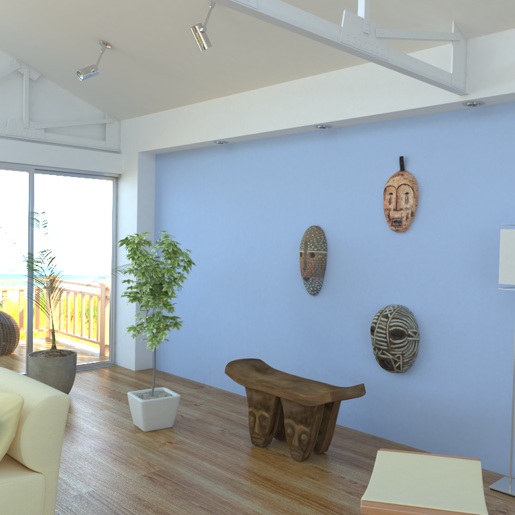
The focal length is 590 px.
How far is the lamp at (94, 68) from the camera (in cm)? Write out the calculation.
Edges: (108, 43), (80, 80)
Physical size: about 37.1 cm
Size in pixels = sqrt((108 - 80)^2 + (80 - 43)^2) = 46 px
Depth = focal length * physical size / size in pixels = 590 * 37.1 / 46 = 475.8 cm
